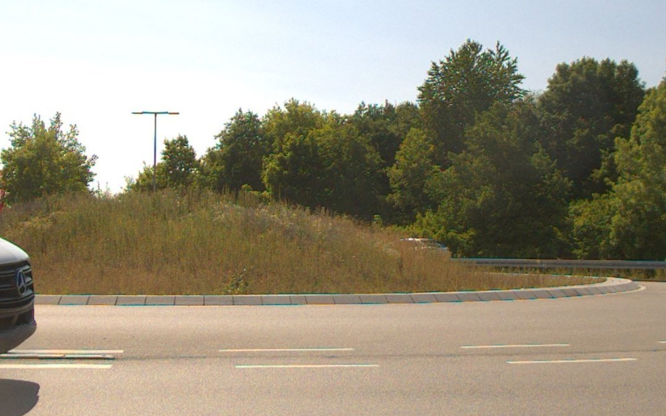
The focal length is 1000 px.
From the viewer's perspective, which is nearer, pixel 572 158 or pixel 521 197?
pixel 521 197

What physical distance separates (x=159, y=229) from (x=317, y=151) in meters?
44.2

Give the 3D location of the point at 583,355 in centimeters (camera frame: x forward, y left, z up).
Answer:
(1138, -281, -157)

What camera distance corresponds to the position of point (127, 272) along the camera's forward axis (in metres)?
23.3

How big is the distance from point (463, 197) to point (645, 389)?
148 feet

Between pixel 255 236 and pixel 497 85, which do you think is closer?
pixel 255 236

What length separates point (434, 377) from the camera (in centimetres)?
956

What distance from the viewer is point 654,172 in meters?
46.2

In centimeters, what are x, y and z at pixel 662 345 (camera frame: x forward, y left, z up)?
(1254, -404, -162)

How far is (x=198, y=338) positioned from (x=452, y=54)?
209 ft

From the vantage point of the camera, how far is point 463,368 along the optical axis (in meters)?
10.3

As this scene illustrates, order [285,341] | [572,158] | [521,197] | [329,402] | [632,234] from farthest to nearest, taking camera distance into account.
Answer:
[572,158], [521,197], [632,234], [285,341], [329,402]

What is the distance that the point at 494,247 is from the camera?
5244cm

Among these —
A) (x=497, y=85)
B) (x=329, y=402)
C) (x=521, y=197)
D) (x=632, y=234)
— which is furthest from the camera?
(x=497, y=85)

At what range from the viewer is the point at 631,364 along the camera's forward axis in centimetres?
1069

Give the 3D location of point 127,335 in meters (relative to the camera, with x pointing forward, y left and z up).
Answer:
(12.64, 2.63, -1.56)

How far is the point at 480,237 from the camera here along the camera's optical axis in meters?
53.1

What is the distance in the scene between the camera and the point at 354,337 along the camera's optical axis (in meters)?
12.7

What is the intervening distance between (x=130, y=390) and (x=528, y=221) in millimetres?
46171

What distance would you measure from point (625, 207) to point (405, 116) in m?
29.5

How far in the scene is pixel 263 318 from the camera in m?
15.0

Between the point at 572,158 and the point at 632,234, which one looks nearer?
the point at 632,234

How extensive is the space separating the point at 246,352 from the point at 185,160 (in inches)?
2664
